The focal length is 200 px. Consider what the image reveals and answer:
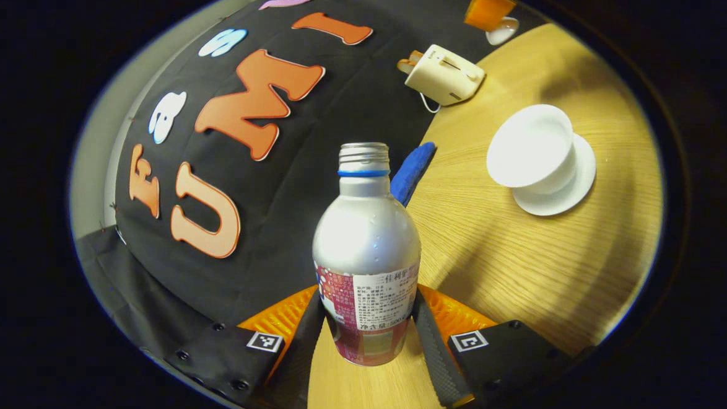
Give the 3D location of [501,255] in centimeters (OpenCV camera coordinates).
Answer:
(12.4, 5.1, 14.2)

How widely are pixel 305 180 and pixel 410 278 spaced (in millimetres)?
461

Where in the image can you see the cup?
(529, 145)

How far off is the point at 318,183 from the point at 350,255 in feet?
1.479

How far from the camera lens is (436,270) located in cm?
21.9

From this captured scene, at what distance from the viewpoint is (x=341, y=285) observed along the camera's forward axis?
9.0 centimetres

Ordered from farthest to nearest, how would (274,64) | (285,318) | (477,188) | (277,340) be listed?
(274,64), (477,188), (285,318), (277,340)

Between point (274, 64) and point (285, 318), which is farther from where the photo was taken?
point (274, 64)

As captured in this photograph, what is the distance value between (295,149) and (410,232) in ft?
1.563

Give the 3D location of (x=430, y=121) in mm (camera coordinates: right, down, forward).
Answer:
(215, -301, 560)

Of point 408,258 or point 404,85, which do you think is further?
point 404,85

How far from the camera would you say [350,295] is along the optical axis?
90 millimetres

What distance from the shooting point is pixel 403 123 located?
0.543 meters

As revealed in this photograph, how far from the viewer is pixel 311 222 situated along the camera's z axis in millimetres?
526

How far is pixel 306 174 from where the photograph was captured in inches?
19.82

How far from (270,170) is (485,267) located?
0.516 meters

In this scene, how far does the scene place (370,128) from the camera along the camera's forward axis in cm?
52.3

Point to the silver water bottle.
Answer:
(366, 252)

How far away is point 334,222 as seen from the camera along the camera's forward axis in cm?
9.5
